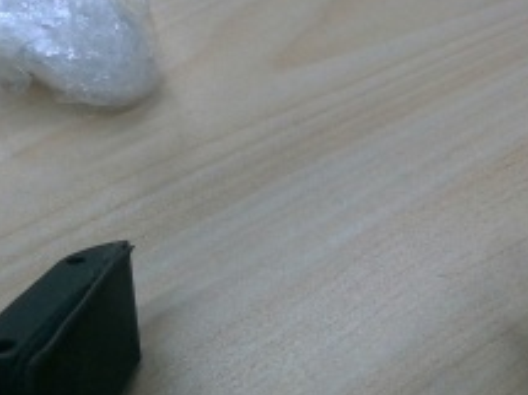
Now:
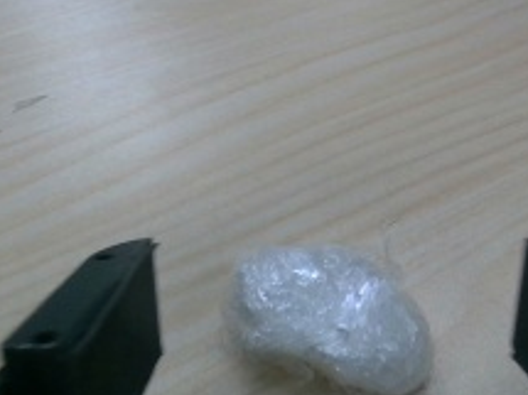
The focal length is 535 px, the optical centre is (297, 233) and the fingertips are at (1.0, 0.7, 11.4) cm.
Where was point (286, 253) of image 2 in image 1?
out of view
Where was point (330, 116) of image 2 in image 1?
out of view
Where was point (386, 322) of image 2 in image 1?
[94, 21]
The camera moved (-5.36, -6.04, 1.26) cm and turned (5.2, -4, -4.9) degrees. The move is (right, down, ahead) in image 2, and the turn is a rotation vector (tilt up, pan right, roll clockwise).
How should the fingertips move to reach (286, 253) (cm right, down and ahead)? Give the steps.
In image 1: out of view, so can't triangulate
Depth by eye ≈ 12.6 cm
Right of the camera = (x - centre x) × depth / focal length = (286 - 297) × 12.6 / 535 = -0.3 cm
Down from the camera = (y - centre y) × depth / focal length = (253 - 233) × 12.6 / 535 = 0.5 cm
From the fingertips = (right, down, depth) - fingertips = (-0.3, 0.5, 12.6) - (1.0, 0.7, 11.4) = (-1.3, -0.2, 1.2) cm
If I closed now, would that point be between the fingertips? maybe
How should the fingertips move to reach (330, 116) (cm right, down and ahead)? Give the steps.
In image 1: out of view, so can't triangulate
Depth by eye ≈ 18.1 cm
Right of the camera = (x - centre x) × depth / focal length = (330 - 297) × 18.1 / 535 = 1.1 cm
Down from the camera = (y - centre y) × depth / focal length = (116 - 233) × 18.1 / 535 = -4.0 cm
From the fingertips = (right, down, depth) - fingertips = (1.1, -4.0, 18.1) - (1.0, 0.7, 11.4) = (0.1, -4.7, 6.7) cm
If I closed now, would that point be between the fingertips? no
